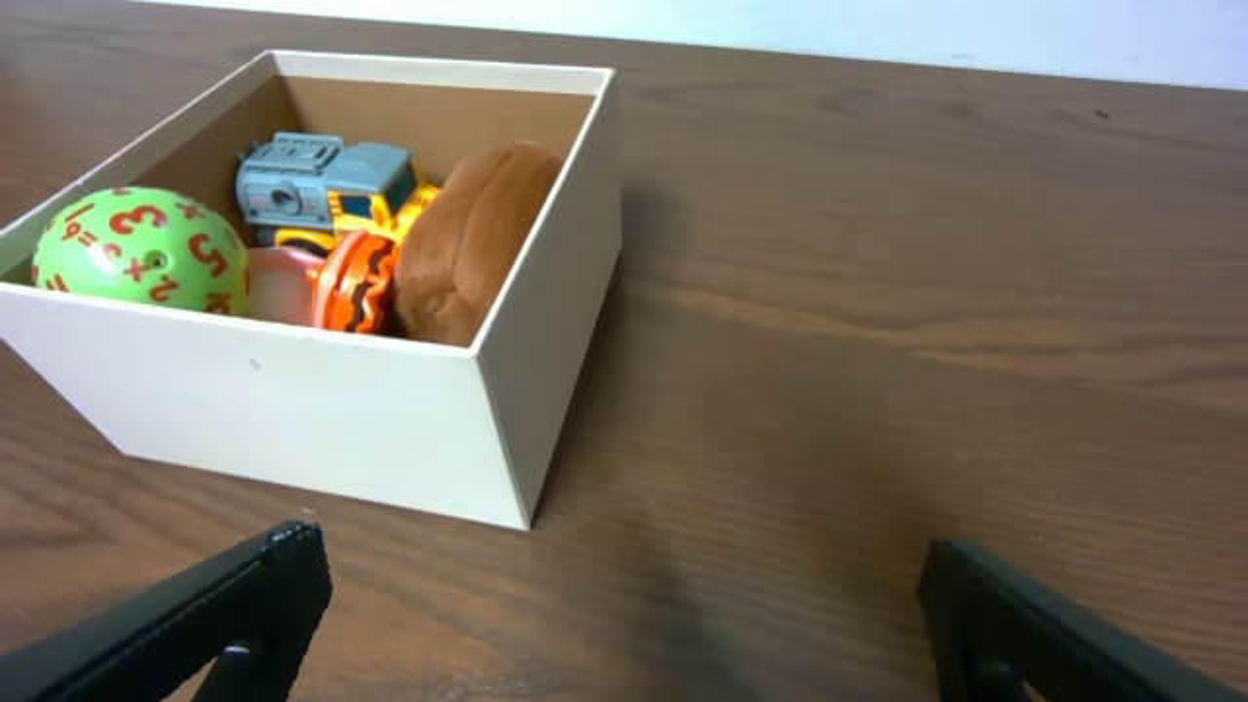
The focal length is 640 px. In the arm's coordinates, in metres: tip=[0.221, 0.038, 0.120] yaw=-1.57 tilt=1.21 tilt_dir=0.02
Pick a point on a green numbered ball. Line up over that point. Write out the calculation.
Green numbered ball: at (137, 244)
Where the gripper would land: below the picture
Error right in the picture ≈ -0.168 m
Error up in the picture ≈ 0.134 m
Picture right, in the arm's axes = (cos(yaw), sin(yaw)) = (cos(-1.57), sin(-1.57)) = (0.001, -1.000)
Picture up, in the arm's axes = (-sin(yaw), cos(yaw)) = (1.000, 0.001)
Move = error right · picture right + error up · picture up = -0.168 · (0.001, -1.000) + 0.134 · (1.000, 0.001) = (0.134, 0.168) m
Goal = tip + move = (0.221, 0.038) + (0.134, 0.168) = (0.355, 0.206) m
Distance to move = √(0.134² + 0.168²) = 0.215 m
Lined up to begin with (within 0.02 m)? 0.215 ≥ 0.02, so no
